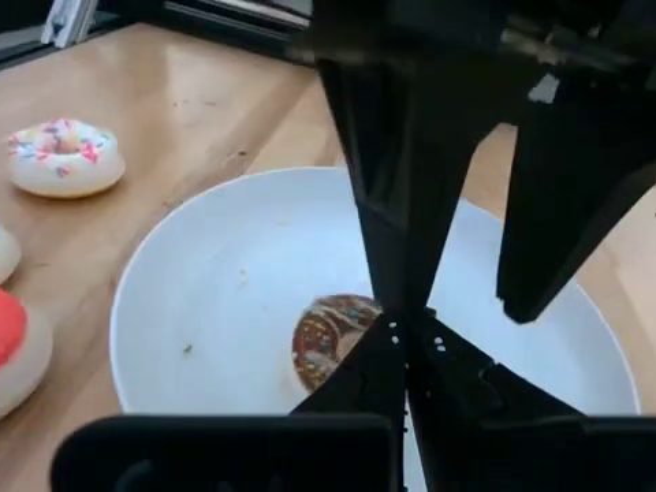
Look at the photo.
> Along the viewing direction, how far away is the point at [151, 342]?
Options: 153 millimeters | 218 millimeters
153 millimeters
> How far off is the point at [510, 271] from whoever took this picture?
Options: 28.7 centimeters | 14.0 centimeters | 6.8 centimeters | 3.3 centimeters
14.0 centimeters
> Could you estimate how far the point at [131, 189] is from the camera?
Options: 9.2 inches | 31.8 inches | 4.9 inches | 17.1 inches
9.2 inches
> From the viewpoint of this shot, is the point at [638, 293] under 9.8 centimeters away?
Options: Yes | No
No
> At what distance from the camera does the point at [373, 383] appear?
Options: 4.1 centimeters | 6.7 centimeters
6.7 centimeters
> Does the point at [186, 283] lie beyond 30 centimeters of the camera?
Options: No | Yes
No
